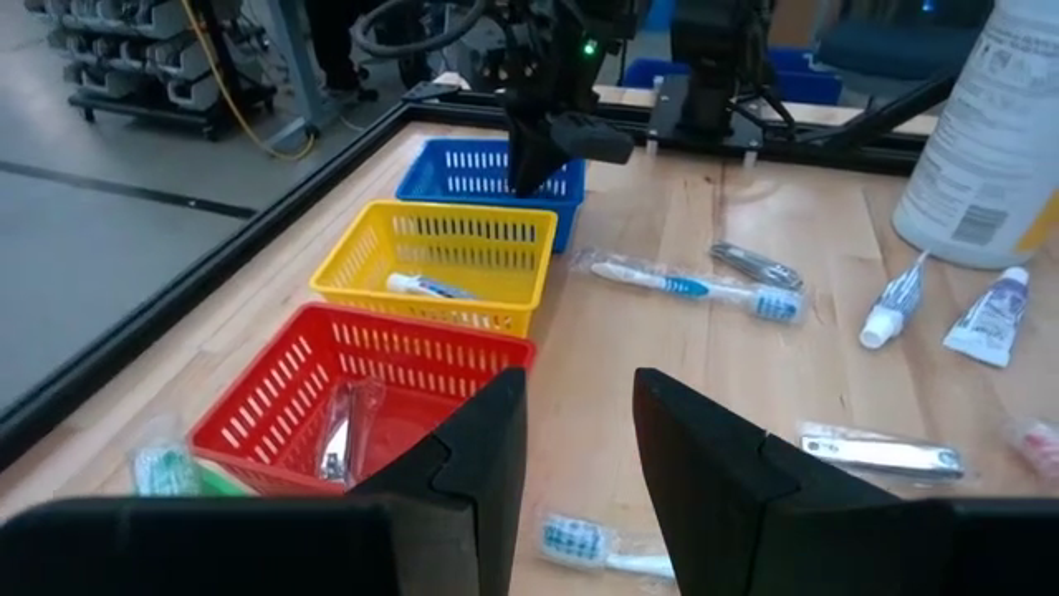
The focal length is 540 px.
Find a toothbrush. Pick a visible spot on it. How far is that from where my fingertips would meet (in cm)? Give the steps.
Where the fingertips would meet: at (583, 396), depth ≈ 11.0 cm
Toothbrush: at (773, 303), depth ≈ 39.3 cm
Forward = object depth - fingertip depth = 39.3 - 11.0 = 28.3 cm
Right of the fingertips ≈ 16.6 cm
Down from the fingertips ≈ -1.8 cm
Total distance = √(forward² + right² + down²) = √(28.3² + 16.6² + (-1.8)²) = 32.9 cm
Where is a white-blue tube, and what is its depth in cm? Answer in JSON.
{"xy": [896, 307], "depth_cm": 37.9}
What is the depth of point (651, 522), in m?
0.282
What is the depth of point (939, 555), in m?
0.036
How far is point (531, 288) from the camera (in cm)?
42.4
